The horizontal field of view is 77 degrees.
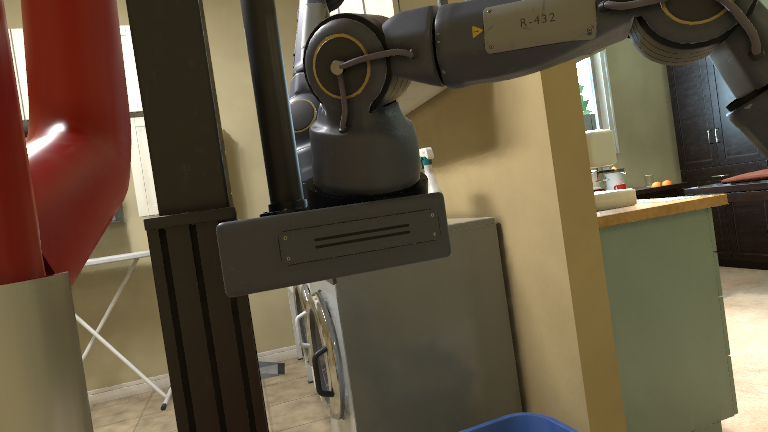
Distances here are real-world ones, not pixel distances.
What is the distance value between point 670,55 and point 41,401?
1.753ft

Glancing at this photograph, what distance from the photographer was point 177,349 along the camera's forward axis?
632mm

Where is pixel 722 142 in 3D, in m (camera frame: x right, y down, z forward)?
(2.723, -0.591, 3.897)

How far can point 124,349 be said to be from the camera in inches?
118.46

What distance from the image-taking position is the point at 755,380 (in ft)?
6.58

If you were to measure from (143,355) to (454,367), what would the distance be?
230.9cm

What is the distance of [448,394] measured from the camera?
156.0cm

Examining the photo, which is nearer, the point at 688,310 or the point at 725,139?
the point at 688,310

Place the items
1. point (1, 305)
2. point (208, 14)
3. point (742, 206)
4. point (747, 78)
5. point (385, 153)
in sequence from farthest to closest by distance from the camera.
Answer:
point (742, 206) → point (208, 14) → point (385, 153) → point (747, 78) → point (1, 305)

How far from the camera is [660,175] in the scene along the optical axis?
4.26 metres

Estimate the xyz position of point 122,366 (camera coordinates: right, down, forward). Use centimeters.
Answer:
(-162.2, 93.3, 300.4)

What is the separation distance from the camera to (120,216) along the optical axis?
2929mm

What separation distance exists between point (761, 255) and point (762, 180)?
1.20 metres

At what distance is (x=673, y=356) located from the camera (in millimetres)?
1539

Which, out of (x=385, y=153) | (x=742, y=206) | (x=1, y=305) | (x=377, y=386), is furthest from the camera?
(x=742, y=206)

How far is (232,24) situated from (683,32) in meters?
3.29

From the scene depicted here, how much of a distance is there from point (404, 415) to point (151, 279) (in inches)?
86.19

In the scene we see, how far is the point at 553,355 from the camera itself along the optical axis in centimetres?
144.7

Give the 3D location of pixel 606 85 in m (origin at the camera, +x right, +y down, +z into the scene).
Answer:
(1.884, -1.105, 4.101)

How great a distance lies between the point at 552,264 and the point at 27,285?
143.0 centimetres

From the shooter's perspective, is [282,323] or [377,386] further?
[282,323]

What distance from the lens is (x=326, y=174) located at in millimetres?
577

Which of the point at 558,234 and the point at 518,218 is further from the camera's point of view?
the point at 518,218
